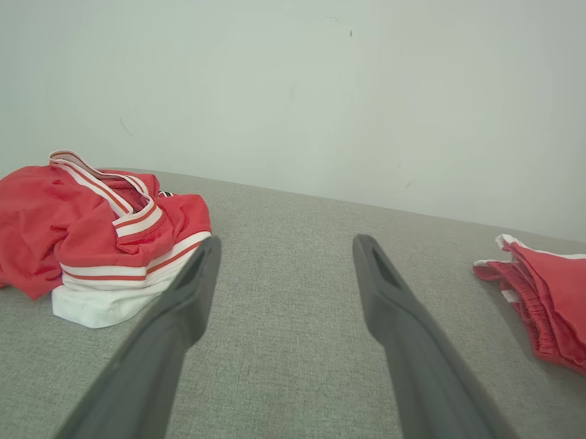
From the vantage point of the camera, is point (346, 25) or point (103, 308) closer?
point (103, 308)

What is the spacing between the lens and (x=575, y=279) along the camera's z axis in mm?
293

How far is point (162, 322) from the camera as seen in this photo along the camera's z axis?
71mm

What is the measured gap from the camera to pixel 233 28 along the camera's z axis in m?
0.57

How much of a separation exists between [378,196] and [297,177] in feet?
0.58

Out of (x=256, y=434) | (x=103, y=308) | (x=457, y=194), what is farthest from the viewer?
(x=457, y=194)

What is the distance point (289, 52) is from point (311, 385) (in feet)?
1.83

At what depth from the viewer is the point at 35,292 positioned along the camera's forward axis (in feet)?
0.75

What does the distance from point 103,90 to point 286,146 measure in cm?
36.8

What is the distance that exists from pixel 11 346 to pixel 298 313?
20.8cm

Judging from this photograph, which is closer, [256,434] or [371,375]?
[256,434]

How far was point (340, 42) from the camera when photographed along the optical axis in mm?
582

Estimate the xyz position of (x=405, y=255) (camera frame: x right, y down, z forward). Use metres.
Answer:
(0.130, 0.041, 0.373)

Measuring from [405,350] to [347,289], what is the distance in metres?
0.23

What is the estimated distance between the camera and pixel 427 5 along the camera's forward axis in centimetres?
55.7

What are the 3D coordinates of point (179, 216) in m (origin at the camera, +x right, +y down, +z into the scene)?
(-0.110, -0.003, 0.313)

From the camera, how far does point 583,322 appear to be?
0.25 m

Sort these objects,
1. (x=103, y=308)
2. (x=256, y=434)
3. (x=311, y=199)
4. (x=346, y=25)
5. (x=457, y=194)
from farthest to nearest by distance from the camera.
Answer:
(x=457, y=194) → (x=346, y=25) → (x=311, y=199) → (x=103, y=308) → (x=256, y=434)

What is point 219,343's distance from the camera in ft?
0.76

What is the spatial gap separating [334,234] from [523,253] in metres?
0.19

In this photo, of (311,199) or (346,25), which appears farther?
(346,25)

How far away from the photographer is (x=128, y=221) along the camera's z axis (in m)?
0.28

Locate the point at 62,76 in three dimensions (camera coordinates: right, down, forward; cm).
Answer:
(-43.9, -27.4, 60.2)
